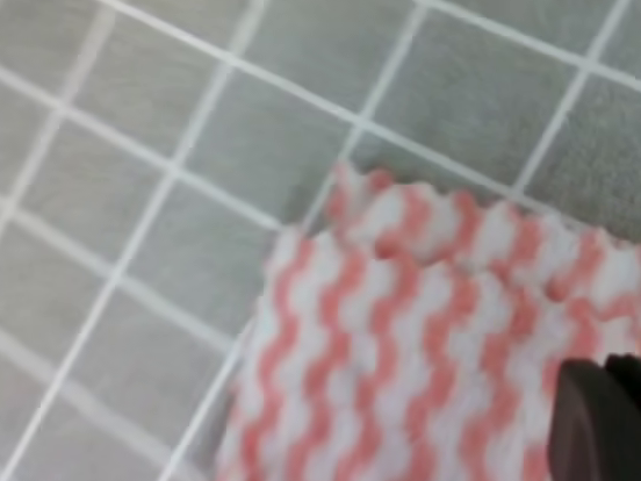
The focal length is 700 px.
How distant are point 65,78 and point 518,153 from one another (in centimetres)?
14.4

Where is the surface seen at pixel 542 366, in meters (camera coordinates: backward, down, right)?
(-0.168, 0.030, 0.053)

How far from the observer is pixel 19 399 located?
0.715ft

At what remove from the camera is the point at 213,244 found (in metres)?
0.204

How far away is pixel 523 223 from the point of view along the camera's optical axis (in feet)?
0.565

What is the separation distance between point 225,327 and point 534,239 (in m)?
0.087

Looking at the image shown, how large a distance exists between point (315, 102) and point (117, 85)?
0.216 feet

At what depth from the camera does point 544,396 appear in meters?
0.168

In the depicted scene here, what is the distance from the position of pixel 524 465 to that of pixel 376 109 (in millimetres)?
99

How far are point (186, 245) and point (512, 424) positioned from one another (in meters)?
0.103

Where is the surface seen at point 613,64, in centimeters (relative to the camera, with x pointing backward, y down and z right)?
(-17.3, -4.2, 7.1)

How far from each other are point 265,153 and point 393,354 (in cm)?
6.8

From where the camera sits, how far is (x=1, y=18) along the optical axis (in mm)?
241

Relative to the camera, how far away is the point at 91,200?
0.720 ft

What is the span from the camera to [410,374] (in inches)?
7.01

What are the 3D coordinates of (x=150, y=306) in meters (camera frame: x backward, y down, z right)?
(-0.208, 0.019, -0.050)

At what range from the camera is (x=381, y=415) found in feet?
0.588

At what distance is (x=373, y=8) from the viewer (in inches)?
7.80
